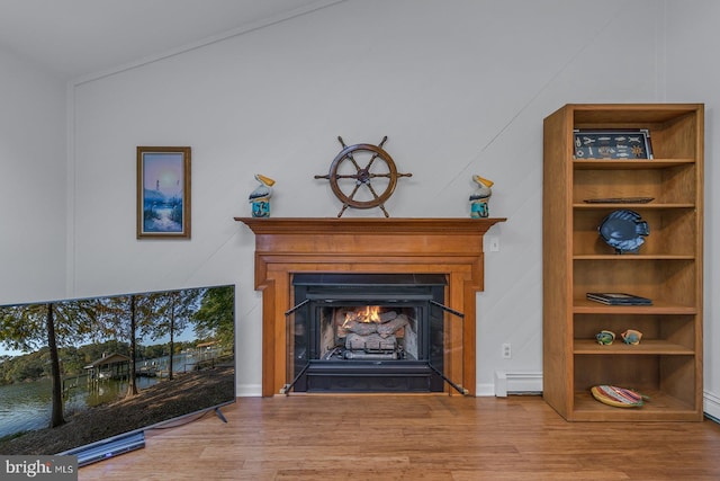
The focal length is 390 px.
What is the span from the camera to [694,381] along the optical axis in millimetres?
2361

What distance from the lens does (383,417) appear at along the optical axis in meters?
2.38

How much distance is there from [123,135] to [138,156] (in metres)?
0.20

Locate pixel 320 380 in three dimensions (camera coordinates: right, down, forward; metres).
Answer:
(-0.28, 0.98, 2.74)

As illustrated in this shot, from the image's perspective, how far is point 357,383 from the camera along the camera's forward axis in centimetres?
274

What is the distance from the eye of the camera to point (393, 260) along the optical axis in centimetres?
269

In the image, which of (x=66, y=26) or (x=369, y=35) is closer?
(x=66, y=26)

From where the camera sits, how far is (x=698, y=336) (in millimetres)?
2340

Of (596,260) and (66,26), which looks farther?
(596,260)

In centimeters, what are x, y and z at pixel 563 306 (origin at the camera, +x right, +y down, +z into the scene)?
(126, 41, 242)

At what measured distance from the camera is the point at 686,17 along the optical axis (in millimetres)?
2529

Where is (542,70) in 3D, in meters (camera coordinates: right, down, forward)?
(1.27, -1.18, 2.71)

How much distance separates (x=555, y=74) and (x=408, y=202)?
1.34m

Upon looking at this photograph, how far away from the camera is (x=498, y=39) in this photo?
2.71 meters

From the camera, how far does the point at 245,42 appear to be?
2.71 metres

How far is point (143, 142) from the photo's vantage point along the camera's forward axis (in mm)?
2703

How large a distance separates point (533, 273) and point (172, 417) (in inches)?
96.0

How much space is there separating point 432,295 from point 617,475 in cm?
134

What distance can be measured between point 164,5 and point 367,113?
1361 millimetres

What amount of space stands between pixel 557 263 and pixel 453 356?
91 centimetres
